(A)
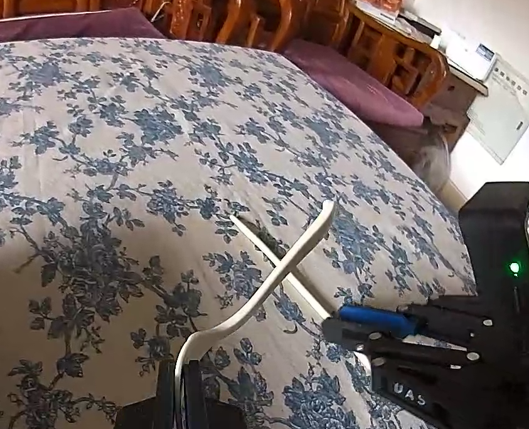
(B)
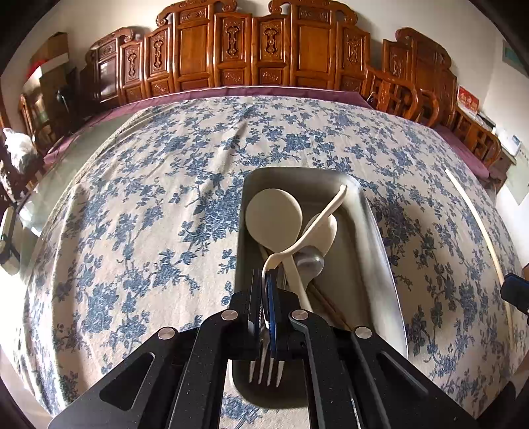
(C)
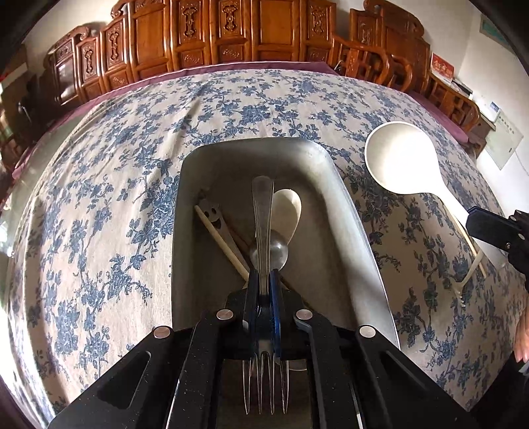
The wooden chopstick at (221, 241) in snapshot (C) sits 15.7 cm from the camera.
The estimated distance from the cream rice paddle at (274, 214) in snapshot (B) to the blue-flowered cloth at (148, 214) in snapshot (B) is 16.7 cm.
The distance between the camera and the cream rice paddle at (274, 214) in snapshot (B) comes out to 19.8 cm.
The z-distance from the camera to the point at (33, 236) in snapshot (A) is 22.6 cm.
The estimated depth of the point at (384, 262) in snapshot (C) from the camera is 16.9 cm.
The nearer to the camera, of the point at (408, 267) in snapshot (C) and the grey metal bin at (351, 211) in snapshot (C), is the grey metal bin at (351, 211) in snapshot (C).
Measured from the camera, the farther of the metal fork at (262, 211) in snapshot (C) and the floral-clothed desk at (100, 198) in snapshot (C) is the floral-clothed desk.
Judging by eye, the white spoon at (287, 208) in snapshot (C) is 17.0 cm from the camera.
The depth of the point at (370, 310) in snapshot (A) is 25.2 cm.
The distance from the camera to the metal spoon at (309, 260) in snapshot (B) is 18.6 cm.
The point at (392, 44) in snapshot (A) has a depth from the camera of 131.5 cm.
